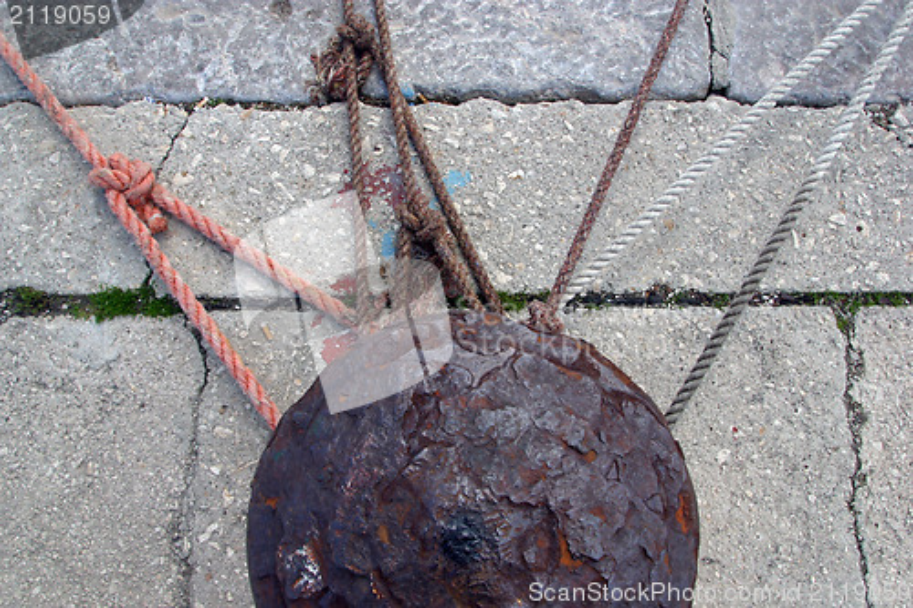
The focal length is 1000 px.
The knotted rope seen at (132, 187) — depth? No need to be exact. roughly 0.96 meters
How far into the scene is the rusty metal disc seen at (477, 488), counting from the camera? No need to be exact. roughly 0.65 meters
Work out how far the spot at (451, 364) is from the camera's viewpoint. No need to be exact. roughly 0.69 meters
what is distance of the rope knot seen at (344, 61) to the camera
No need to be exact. roughly 1.03 meters
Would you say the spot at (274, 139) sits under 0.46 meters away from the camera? no
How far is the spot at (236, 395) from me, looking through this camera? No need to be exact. roughly 0.93 meters
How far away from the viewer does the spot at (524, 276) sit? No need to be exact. roughly 0.97 meters
